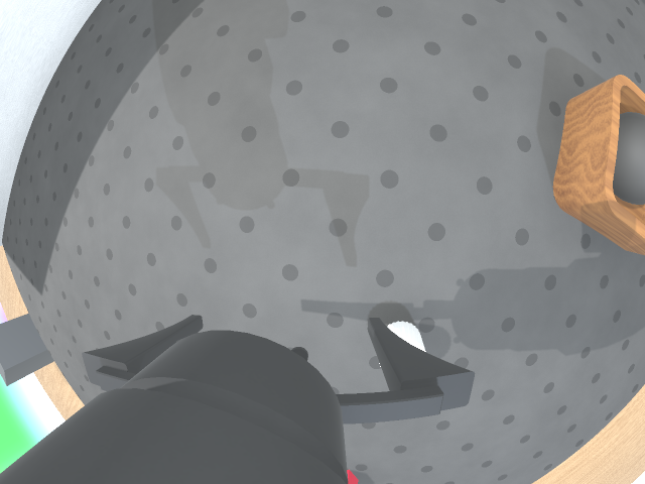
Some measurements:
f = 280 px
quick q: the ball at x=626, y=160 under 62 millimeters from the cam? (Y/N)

N

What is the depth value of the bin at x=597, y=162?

107 millimeters

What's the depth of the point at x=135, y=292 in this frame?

232 millimeters

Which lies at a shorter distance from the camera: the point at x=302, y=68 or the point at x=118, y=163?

the point at x=302, y=68

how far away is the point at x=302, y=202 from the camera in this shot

191 millimeters

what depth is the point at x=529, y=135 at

155 millimeters

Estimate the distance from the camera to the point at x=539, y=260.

165 millimeters

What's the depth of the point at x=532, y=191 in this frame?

160 millimeters

